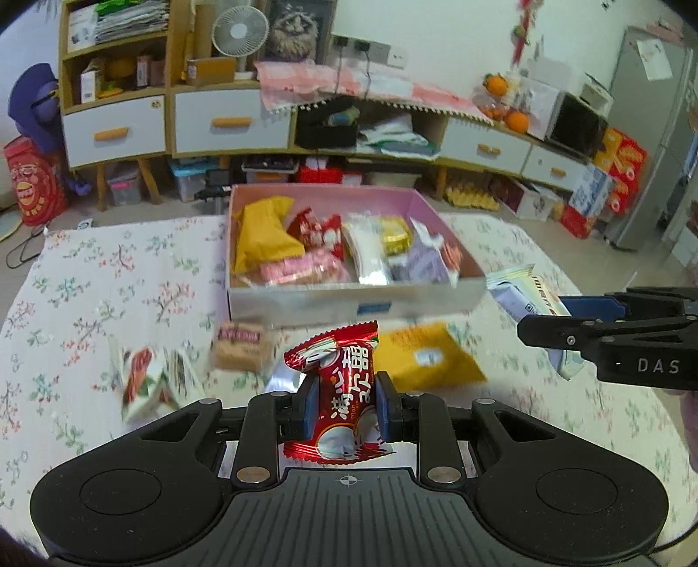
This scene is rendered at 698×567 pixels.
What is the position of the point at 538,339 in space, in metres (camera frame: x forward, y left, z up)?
(0.168, -0.111, -0.023)

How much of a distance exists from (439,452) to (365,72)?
3.804 ft

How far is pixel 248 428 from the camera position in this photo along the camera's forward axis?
0.078 meters

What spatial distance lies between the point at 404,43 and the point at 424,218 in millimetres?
1091

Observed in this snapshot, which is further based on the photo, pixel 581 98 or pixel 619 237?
pixel 619 237

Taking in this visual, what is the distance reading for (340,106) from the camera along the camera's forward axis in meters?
0.887

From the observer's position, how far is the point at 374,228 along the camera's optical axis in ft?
1.151

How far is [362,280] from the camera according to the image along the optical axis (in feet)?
1.021

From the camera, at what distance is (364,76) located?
888 mm

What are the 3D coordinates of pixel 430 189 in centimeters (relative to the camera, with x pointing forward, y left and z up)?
(133.9, -35.1, 48.7)

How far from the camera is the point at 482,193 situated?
142.6cm

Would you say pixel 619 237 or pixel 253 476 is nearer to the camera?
pixel 253 476

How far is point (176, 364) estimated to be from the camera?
7.74 inches

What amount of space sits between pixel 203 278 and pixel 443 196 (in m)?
1.244

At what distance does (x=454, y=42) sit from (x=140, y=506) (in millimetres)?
1570

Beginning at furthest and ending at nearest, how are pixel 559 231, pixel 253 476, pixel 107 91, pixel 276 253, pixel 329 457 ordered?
pixel 559 231 > pixel 107 91 > pixel 276 253 > pixel 329 457 > pixel 253 476

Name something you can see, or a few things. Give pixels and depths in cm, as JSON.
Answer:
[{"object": "brown biscuit pack", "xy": [240, 346], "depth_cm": 23.9}, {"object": "silver packet", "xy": [283, 377], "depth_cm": 22.9}, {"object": "tablecloth", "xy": [87, 283], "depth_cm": 27.1}, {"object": "white-green bag", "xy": [148, 379], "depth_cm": 17.1}, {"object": "red candy packet", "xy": [344, 392], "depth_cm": 13.2}, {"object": "yellow pouch", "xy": [429, 357], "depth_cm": 22.8}]

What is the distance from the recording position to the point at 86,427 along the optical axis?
0.174 meters
